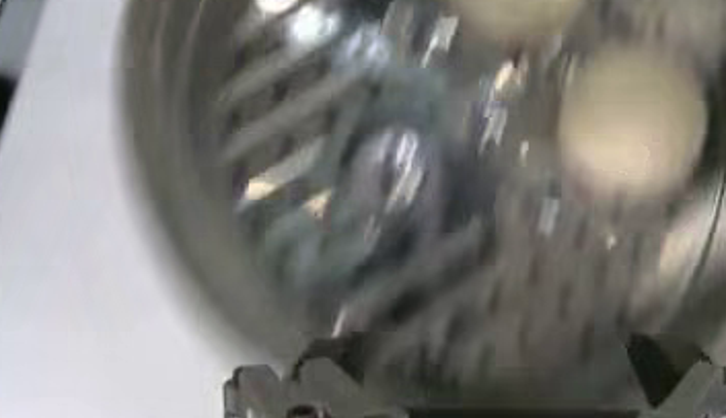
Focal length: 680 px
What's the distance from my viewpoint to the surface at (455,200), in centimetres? 35cm
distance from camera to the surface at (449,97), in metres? 0.35m
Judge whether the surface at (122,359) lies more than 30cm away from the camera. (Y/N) Y
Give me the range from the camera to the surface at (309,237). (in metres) 0.34m
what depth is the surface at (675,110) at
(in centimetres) 30cm
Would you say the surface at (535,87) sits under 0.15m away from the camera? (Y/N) N
